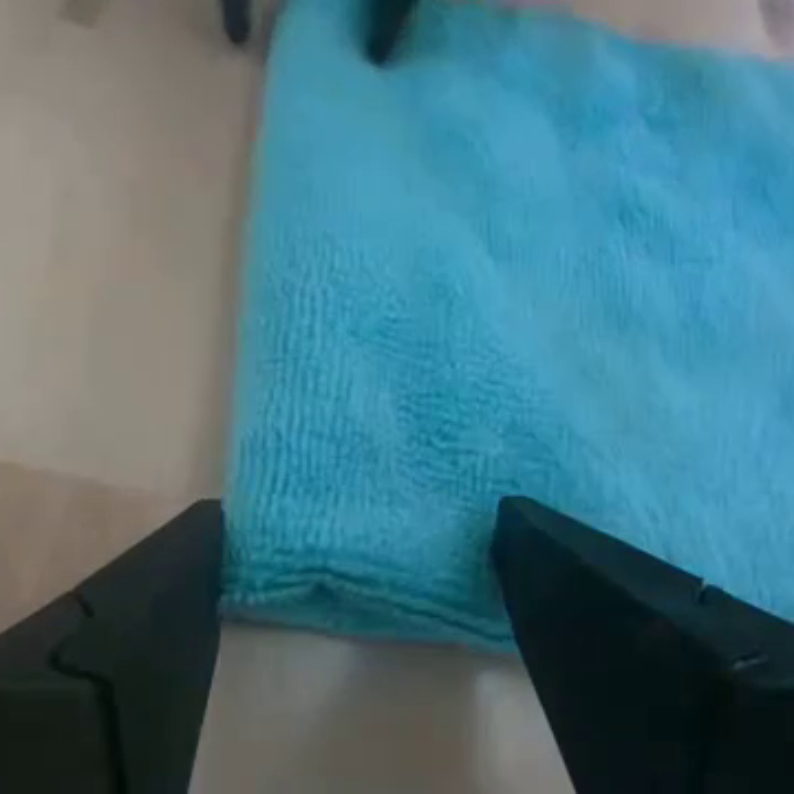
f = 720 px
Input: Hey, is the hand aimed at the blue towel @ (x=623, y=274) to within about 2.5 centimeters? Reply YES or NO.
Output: NO
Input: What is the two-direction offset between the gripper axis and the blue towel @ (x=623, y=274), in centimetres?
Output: Move 5.6 centimeters right and 2.9 centimeters up.
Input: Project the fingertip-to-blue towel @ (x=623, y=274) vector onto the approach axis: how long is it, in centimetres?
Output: 4.7 centimeters ahead.
